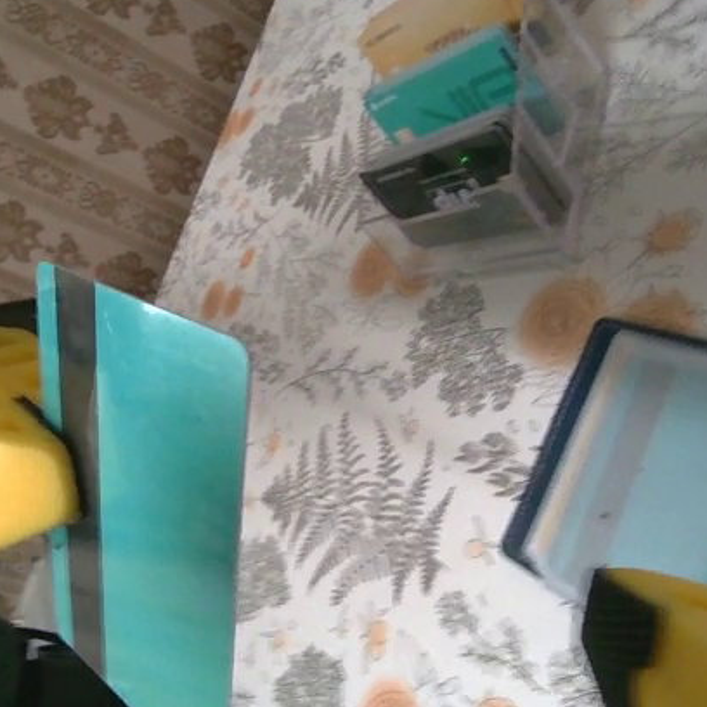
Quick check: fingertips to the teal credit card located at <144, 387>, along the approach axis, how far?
2.4 centimetres.
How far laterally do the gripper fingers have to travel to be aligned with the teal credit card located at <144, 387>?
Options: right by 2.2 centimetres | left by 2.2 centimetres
left by 2.2 centimetres
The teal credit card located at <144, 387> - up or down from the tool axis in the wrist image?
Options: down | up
up
